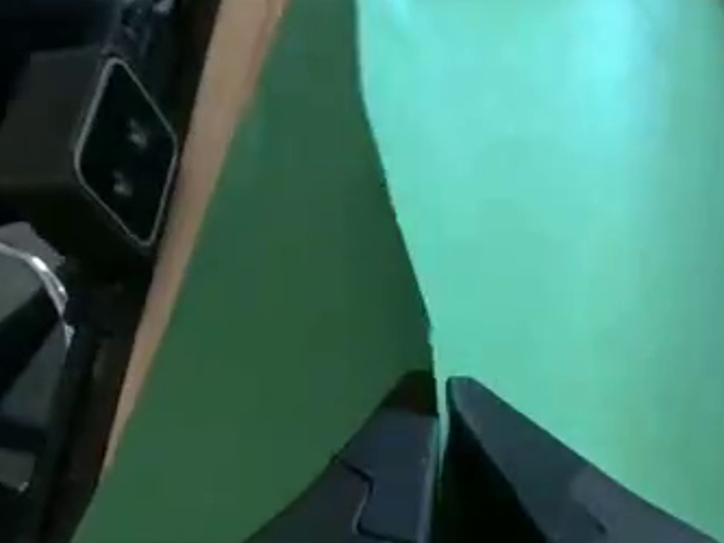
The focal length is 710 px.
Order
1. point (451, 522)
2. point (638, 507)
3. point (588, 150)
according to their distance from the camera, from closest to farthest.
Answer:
1. point (638, 507)
2. point (451, 522)
3. point (588, 150)

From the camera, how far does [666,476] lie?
0.573ft

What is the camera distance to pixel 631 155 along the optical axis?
0.712 feet

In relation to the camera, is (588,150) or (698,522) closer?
(698,522)

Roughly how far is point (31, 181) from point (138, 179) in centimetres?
3.2

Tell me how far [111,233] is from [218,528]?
87 mm

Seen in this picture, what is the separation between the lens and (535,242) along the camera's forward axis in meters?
0.199

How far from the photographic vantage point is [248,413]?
0.197 meters

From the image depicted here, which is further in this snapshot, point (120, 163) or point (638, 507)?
point (120, 163)

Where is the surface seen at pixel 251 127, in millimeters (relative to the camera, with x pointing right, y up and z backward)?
(-38, 50, -246)

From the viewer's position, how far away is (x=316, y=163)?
23.4cm

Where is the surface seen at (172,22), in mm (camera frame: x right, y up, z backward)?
(-72, 94, -269)

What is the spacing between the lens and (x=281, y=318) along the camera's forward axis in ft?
0.688

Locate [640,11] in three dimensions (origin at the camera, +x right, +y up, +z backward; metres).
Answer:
(0.095, 0.089, -0.239)

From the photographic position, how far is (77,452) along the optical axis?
0.667 feet

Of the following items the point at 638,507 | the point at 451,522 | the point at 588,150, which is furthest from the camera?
the point at 588,150

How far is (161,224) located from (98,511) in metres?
0.088

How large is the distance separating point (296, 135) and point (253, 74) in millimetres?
35

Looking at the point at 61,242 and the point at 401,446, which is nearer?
the point at 401,446

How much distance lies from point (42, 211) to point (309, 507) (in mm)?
157

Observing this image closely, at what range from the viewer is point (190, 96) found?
0.843 ft

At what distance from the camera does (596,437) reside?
17.8 cm

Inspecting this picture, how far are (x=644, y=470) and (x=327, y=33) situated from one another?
0.599ft
